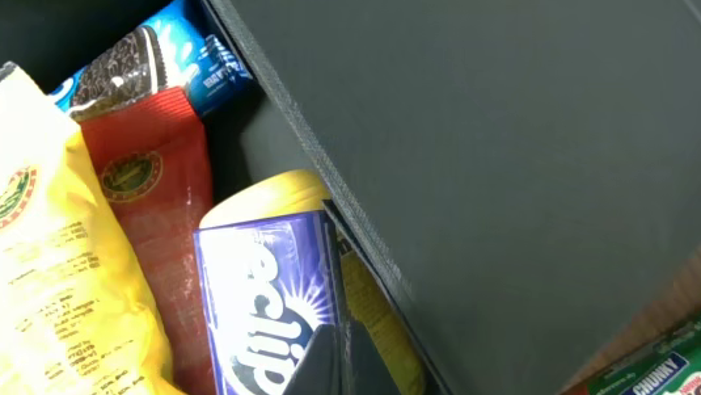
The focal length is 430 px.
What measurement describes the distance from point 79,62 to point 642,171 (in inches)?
8.90

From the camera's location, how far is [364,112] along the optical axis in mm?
127

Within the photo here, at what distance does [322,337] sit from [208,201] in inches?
4.34

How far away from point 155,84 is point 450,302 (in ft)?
0.431

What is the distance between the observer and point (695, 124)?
168mm

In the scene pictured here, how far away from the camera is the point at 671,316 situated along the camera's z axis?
0.184 meters

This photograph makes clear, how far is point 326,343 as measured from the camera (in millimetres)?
81

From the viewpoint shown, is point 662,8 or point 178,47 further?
point 662,8

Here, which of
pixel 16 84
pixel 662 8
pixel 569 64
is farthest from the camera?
pixel 662 8

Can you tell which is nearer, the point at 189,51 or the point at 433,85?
the point at 433,85

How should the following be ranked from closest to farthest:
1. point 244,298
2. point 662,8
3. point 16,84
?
point 244,298 < point 16,84 < point 662,8

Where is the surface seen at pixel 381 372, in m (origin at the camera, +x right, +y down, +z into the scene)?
(0.005, 0.029, 0.070)

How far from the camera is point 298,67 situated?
0.408 feet

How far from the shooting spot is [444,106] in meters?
0.135

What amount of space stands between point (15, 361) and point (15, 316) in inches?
0.72

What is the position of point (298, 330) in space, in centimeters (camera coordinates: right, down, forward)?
(-1.4, 3.5, 11.1)

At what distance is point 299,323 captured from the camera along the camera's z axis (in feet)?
0.365

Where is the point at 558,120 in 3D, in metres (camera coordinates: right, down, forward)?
(0.071, -0.026, 0.148)

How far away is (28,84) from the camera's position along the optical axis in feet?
0.441

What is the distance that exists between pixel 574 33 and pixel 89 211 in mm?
183

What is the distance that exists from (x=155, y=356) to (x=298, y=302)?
57mm

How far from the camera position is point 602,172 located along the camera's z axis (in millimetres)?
147

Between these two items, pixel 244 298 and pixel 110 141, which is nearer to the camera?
pixel 244 298
